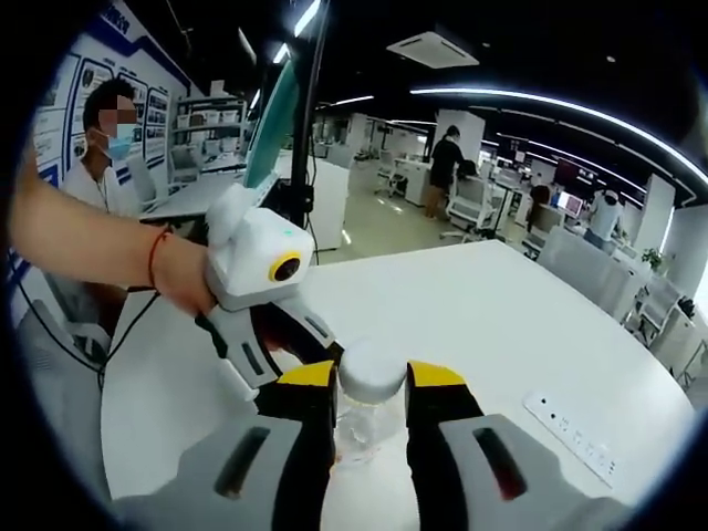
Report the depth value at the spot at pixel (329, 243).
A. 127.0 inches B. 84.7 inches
B.
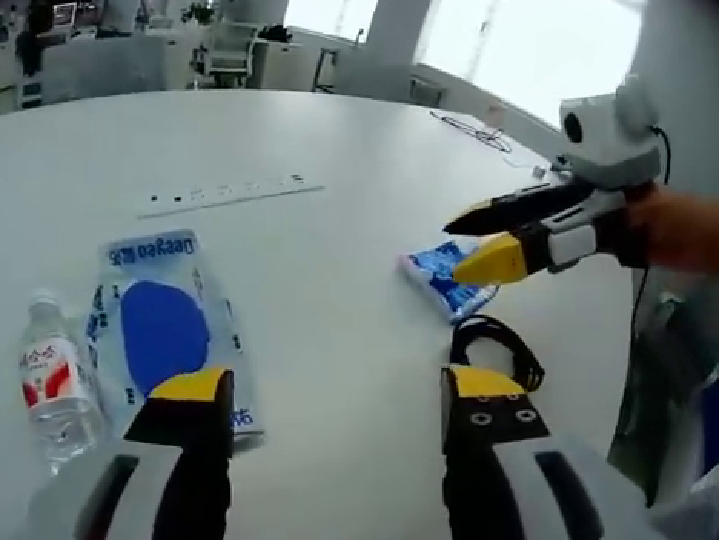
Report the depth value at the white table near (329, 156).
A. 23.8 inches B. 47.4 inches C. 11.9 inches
A.
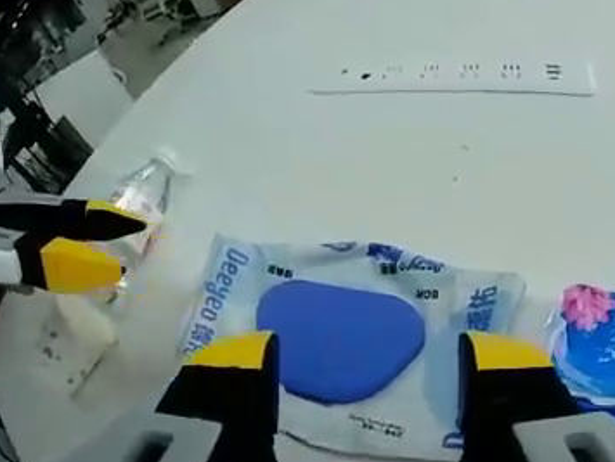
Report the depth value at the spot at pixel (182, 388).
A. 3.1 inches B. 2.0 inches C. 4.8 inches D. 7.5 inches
A.
